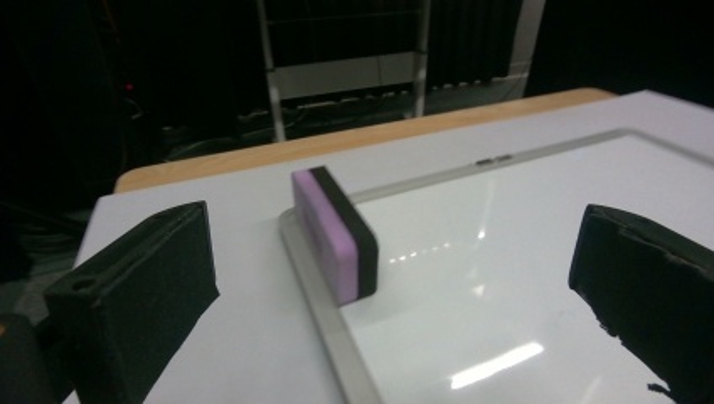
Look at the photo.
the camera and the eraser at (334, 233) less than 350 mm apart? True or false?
True
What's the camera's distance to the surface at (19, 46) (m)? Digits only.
0.996
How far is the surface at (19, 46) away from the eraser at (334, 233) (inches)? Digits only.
50.1
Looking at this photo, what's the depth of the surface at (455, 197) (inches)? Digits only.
13.3
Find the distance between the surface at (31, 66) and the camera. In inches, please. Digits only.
40.5
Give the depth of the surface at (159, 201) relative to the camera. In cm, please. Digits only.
36.5
